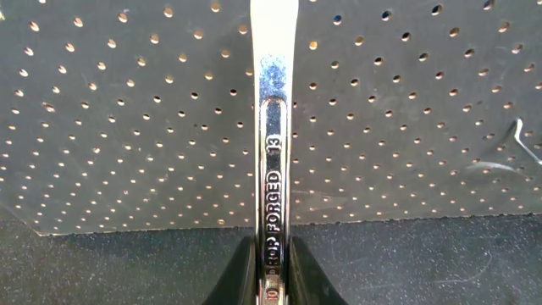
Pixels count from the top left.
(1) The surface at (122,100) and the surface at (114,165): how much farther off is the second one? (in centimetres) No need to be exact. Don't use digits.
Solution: four centimetres
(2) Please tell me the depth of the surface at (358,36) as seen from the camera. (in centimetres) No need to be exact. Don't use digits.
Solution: fifteen centimetres
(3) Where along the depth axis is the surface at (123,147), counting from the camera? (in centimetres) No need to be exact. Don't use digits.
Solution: twenty-one centimetres
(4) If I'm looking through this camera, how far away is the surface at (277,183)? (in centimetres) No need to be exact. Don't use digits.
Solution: eight centimetres
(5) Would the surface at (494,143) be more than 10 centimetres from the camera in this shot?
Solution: yes
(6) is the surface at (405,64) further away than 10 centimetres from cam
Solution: yes
